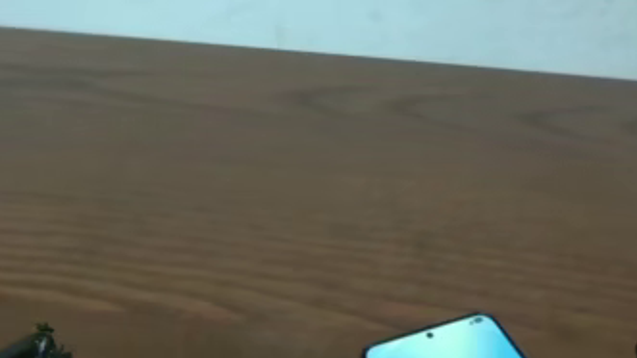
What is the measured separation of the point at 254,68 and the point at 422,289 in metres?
0.302

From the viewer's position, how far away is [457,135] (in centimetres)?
49.3

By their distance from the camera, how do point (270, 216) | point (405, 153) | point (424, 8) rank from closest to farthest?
1. point (270, 216)
2. point (405, 153)
3. point (424, 8)

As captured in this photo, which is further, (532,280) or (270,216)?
(270,216)

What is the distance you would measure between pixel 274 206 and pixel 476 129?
7.60 inches

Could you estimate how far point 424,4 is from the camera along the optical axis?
0.578 meters

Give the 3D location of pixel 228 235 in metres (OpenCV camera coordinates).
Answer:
(-0.053, 0.033, 0.377)

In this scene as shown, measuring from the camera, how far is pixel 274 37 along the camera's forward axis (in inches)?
23.81

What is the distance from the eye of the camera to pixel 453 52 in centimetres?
60.3

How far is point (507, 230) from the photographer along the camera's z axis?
0.396 m

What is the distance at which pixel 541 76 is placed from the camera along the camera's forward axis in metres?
0.601

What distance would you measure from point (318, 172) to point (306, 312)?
133 millimetres

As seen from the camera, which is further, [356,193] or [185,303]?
[356,193]

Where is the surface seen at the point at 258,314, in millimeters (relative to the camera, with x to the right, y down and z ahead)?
(-30, 70, 327)

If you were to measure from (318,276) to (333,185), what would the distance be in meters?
0.091

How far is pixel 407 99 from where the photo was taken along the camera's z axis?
0.540 m

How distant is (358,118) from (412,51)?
13.6 centimetres

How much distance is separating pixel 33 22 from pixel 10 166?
246 mm

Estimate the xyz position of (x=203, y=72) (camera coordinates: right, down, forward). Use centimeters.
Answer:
(-10.1, -9.5, 56.0)

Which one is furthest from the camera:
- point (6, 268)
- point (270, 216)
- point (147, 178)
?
point (147, 178)

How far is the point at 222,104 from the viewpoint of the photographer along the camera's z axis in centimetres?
51.4

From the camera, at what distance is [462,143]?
482 mm

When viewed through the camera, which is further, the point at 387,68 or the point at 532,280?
the point at 387,68
